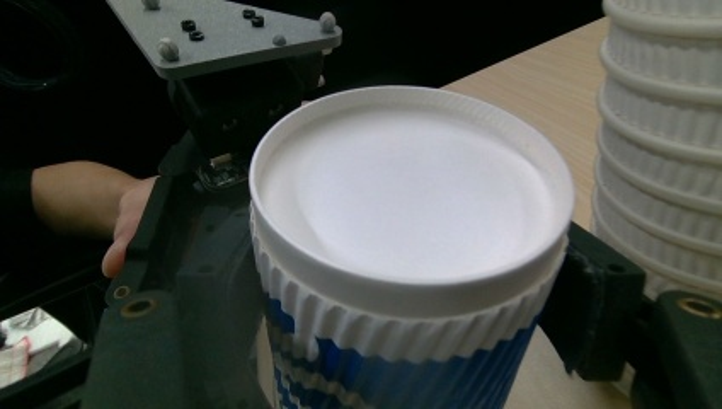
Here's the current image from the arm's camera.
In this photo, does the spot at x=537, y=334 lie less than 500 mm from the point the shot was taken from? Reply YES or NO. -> YES
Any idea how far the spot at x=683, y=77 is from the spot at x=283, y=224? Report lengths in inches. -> 3.9 in or so.
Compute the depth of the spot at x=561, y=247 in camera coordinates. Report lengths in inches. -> Approximately 2.5 in.
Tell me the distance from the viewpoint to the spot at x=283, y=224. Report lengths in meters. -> Somewhere near 0.065 m.
